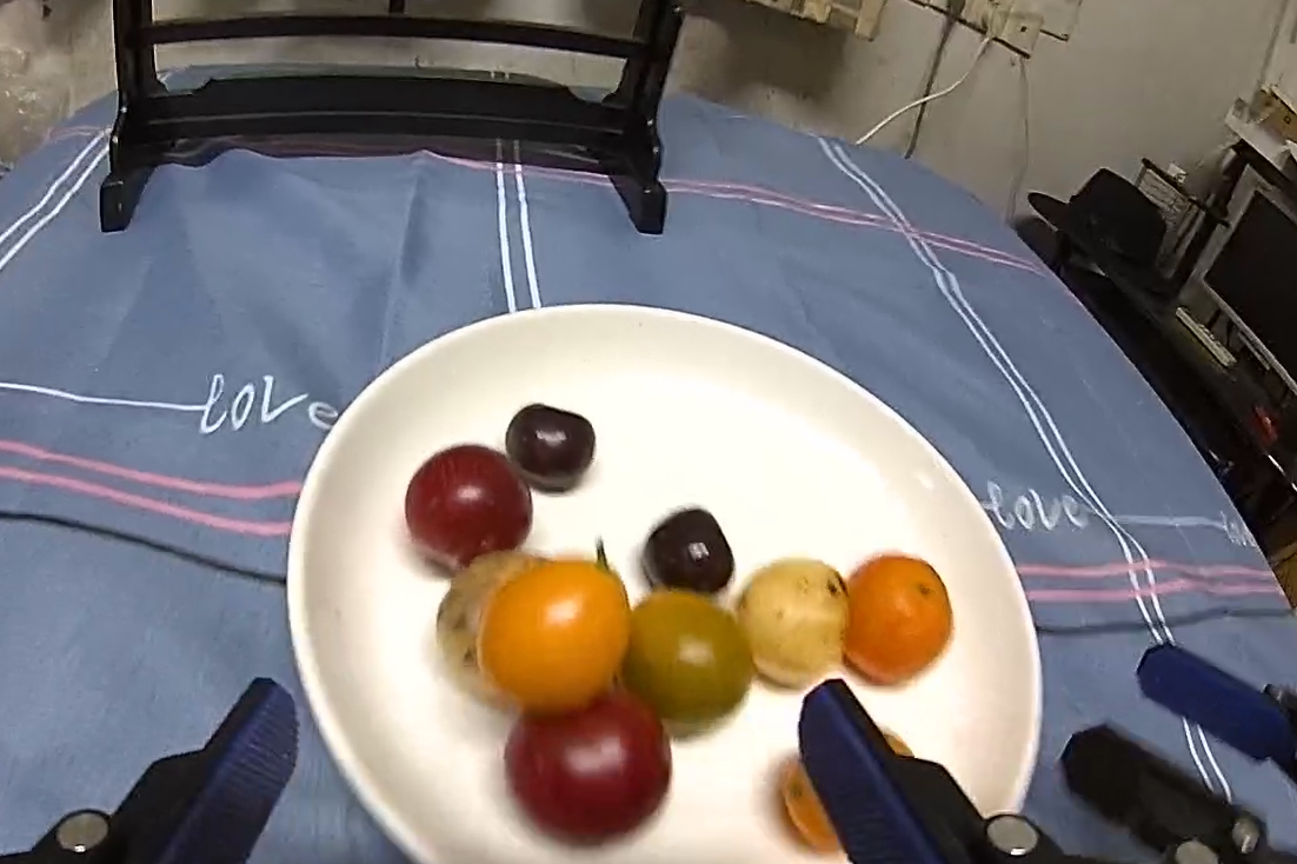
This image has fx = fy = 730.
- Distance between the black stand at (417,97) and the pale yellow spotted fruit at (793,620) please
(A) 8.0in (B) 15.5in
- (B)
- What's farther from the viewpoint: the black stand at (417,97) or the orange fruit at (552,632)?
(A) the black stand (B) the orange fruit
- (A)
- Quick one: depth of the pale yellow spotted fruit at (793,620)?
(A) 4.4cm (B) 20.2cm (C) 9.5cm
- (B)
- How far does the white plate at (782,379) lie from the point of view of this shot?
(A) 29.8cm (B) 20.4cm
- (A)
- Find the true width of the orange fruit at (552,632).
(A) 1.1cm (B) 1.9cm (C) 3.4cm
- (C)
